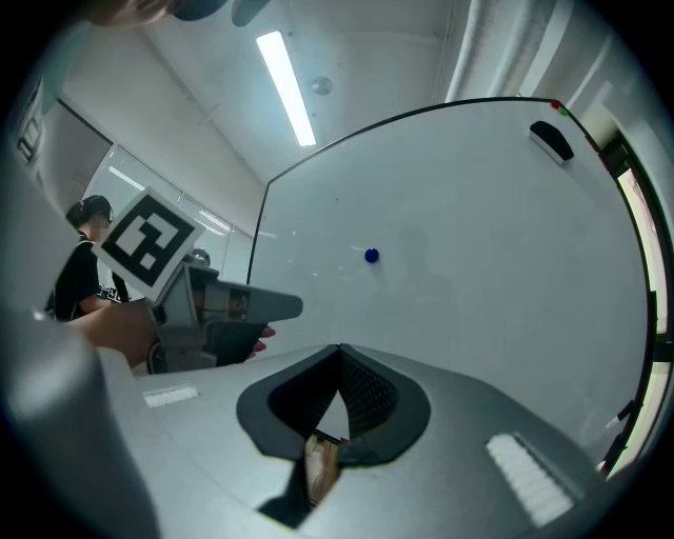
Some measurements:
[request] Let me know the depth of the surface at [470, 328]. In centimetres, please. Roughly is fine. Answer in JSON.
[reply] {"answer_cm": 20}
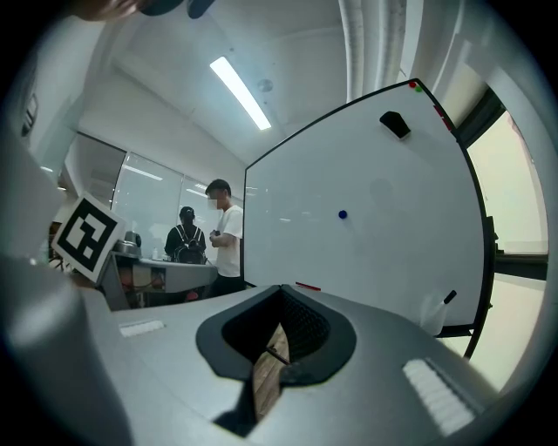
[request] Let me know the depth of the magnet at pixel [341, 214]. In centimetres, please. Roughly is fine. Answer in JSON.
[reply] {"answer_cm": 47}
